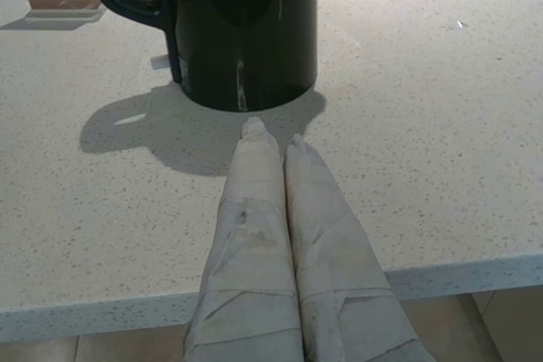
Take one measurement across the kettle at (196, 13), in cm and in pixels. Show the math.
Real size ≈ 17.2 cm
Endpoints: (115, 13), (317, 13)
Size in pixels = 317 - 115 = 202 px
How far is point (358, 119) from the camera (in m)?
0.42
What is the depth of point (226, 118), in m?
0.44
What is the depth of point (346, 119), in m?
0.43
